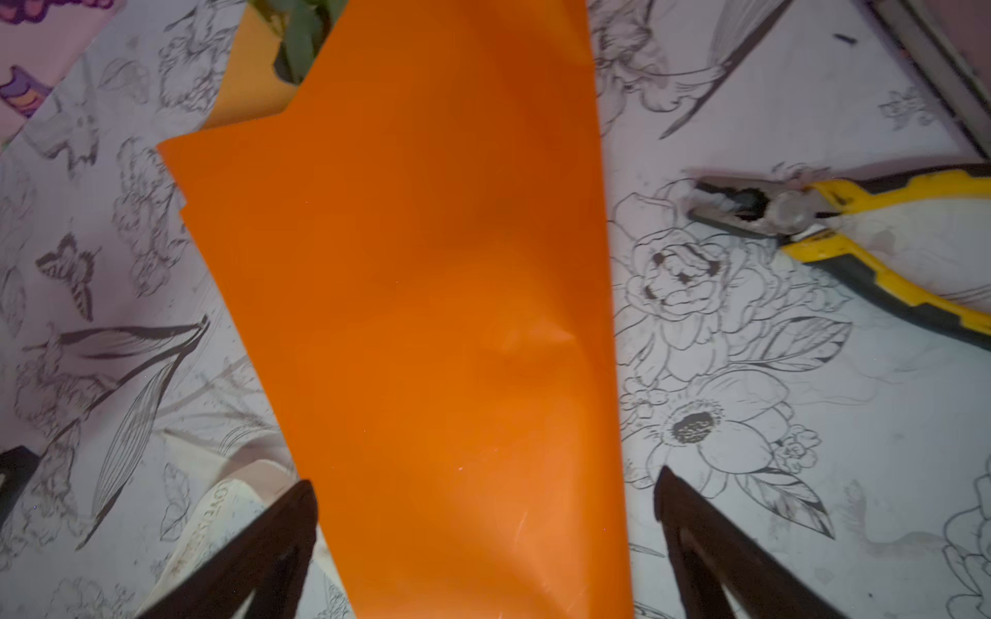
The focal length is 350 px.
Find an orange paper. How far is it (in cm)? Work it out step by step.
Position in the image: (394, 215)
Edges: (237, 325), (610, 300)
Size in pixels = sqrt((610 - 237)^2 + (325 - 300)^2) = 374 px
Actual size: about 25.2 cm
Distance = focal length * actual size / size in pixels = 350 * 25.2 / 374 = 23.6 cm
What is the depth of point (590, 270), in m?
0.197
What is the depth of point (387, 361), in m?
0.232
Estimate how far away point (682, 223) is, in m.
0.201
